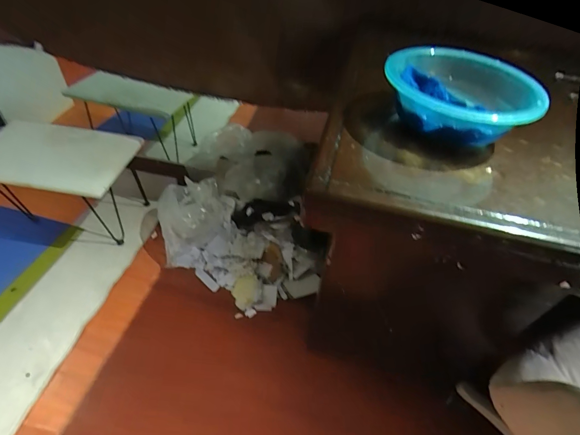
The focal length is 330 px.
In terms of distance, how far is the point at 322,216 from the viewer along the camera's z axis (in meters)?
0.394

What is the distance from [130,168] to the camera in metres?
1.420

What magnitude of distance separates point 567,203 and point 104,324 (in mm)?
1162

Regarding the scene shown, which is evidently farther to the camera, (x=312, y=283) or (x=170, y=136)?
(x=170, y=136)

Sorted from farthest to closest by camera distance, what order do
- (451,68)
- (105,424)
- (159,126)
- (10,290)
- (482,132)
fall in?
(159,126) > (10,290) > (105,424) > (451,68) > (482,132)

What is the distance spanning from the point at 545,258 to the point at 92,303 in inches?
47.76

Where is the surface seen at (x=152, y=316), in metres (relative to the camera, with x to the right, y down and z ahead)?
(-0.436, 0.313, 1.054)

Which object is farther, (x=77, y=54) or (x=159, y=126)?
(x=159, y=126)

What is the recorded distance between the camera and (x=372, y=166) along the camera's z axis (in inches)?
15.84

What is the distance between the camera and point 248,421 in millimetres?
894

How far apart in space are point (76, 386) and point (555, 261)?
1097 millimetres

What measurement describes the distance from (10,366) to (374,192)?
1.132 m

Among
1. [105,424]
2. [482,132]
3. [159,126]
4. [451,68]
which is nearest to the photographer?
[482,132]

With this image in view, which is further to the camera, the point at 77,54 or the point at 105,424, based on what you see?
the point at 77,54

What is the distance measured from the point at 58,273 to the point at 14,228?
11.75 inches

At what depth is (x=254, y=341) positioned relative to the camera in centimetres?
102.0

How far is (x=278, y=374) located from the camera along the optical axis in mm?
957

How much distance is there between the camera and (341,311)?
3.304 feet

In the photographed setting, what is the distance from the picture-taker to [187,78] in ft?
3.309

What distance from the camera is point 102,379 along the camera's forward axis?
0.911m

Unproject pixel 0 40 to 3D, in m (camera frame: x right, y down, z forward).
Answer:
(-0.990, -0.606, 1.138)

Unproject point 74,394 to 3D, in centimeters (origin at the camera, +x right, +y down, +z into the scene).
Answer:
(-57.3, 47.1, 88.3)

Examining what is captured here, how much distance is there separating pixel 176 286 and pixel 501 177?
1.016 metres
